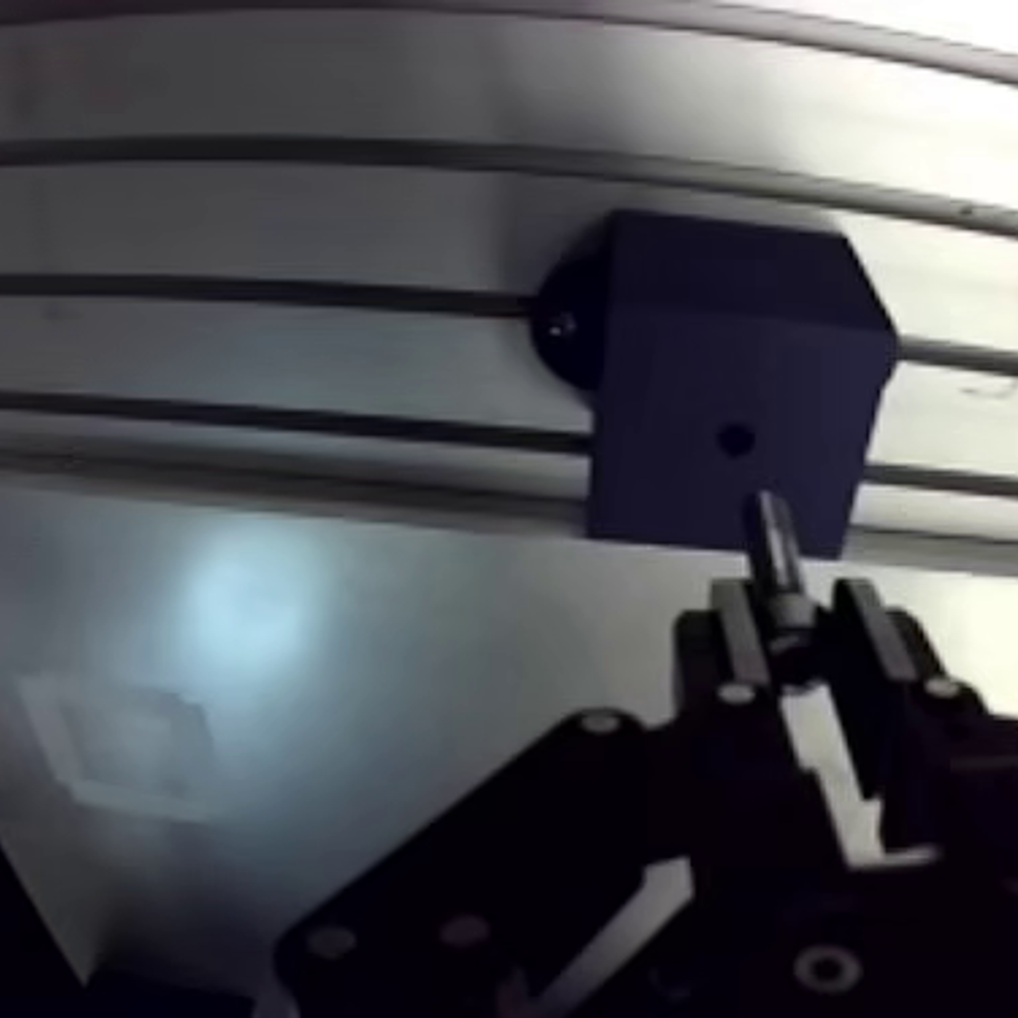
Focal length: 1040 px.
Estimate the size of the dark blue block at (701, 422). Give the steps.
Actual size ≈ 9.7 cm
Endpoints: (691, 545), (720, 221)
Size in the image = sqrt((720 - 691)^2 + (545 - 221)^2) = 325 px
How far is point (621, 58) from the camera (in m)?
0.281
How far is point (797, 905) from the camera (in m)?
0.090
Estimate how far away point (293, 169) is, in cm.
30.2
